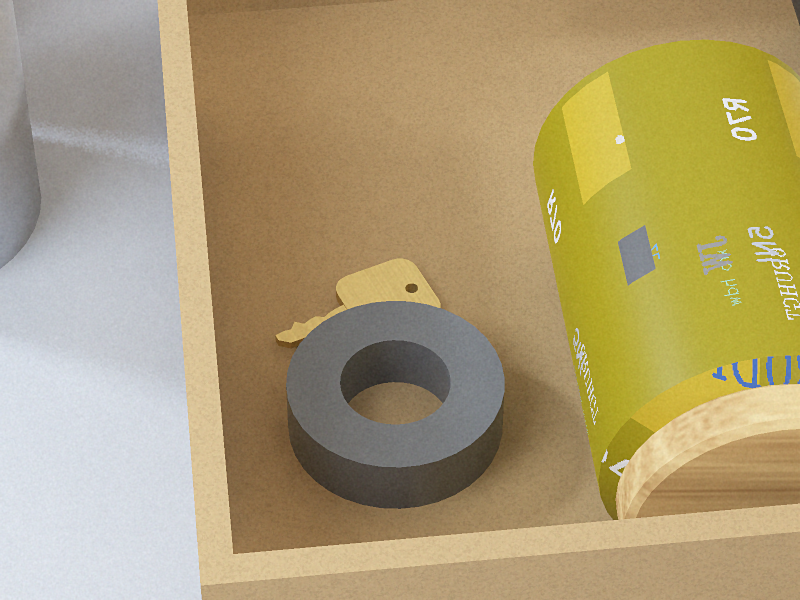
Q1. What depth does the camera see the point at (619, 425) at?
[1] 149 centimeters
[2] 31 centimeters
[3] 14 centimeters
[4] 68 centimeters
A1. 4

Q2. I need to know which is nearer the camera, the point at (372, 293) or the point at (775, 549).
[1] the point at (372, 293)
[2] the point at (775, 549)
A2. 2

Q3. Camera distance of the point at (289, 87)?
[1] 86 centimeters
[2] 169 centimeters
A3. 1

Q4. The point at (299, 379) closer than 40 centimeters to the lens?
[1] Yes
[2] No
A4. 2

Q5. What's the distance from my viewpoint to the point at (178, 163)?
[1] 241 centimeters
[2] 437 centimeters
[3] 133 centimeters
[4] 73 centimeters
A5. 4

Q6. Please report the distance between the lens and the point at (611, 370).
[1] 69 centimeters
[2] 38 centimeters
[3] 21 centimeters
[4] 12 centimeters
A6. 1

